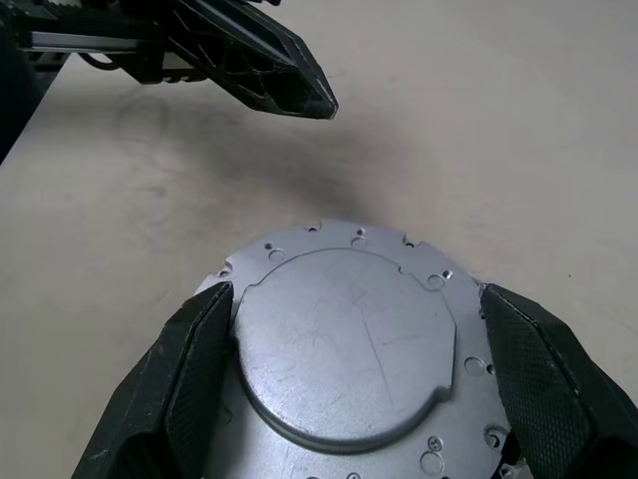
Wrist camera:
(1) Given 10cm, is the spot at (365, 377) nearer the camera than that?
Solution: Yes
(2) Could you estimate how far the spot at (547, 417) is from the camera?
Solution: Approx. 7.0cm
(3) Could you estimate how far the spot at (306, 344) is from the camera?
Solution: Approx. 9.2cm
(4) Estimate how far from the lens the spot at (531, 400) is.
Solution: Approx. 7.5cm
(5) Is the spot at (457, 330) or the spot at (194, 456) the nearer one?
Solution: The spot at (194, 456)
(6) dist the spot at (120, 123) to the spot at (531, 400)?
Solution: Approx. 26.4cm
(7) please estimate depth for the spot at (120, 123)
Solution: Approx. 25.1cm
